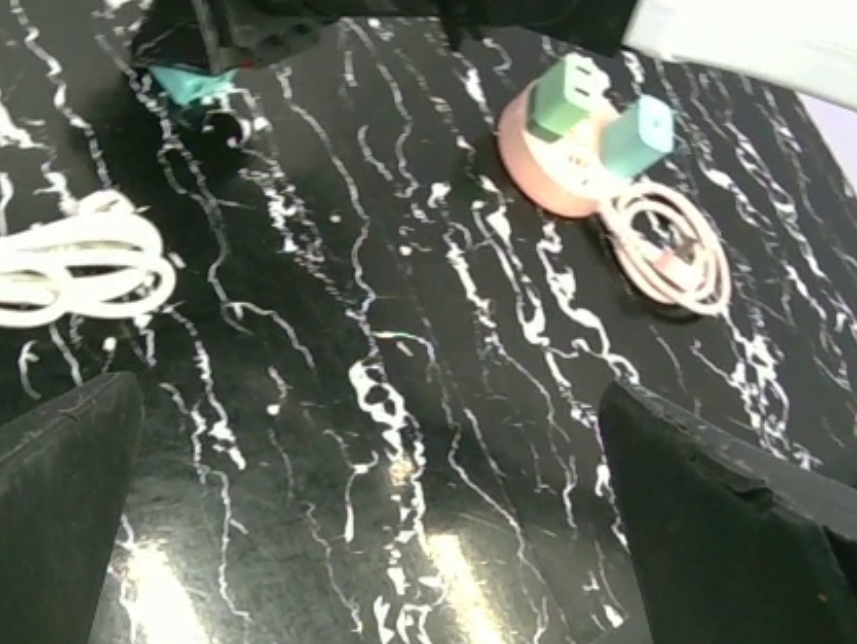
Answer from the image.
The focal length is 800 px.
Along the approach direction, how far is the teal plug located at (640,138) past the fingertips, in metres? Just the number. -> 0.346
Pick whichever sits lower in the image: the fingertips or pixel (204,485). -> pixel (204,485)
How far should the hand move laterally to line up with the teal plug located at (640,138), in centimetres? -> right by 17.3
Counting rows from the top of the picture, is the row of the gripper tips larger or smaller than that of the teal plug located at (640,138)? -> larger
